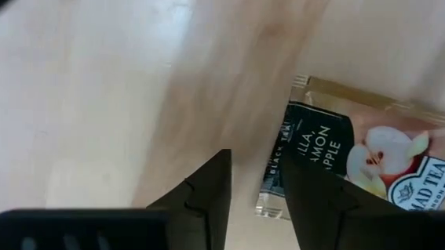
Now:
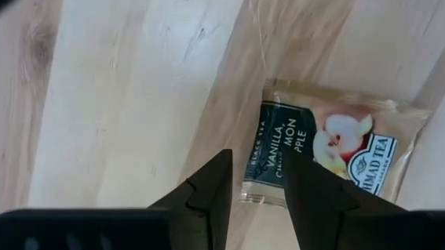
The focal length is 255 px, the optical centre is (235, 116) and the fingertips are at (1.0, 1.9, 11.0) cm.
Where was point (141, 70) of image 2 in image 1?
[84, 60]
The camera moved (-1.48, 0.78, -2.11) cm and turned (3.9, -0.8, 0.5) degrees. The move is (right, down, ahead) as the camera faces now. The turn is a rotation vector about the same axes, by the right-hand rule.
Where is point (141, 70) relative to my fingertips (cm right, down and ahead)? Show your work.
In image 1: (84, 60)
Lens distortion: small
With the camera's turn undone = (84, 60) rotated by (-3.9, 0.8, -0.5) degrees = (90, 80)
Shift in x = 90 - 141 = -51 px
Pixels from centre = 90 - 235 = -145 px
Depth = (focal length * move right - pixels from centre * move ahead) / shift = (255 * (-1.48) - (-145) * (-2.11)) / (-51) = (-377.4 - 305.95) / (-51) = -683.35 / (-51) = 13.4 cm
Right of the camera = (x - centre x) * depth / focal length = (141 - 235) * 13.4 / 255 = -4.9 cm
Down from the camera = (y - centre y) * depth / focal length = (70 - 116) * 13.4 / 255 = -2.4 cm
Offset = (right, down, depth) - fingertips = (-4.9, -2.4, 13.4) - (1.0, 1.9, 11.0) = (-5.9, -4.3, 2.4) cm
Would closing now pinch that exact spot? no
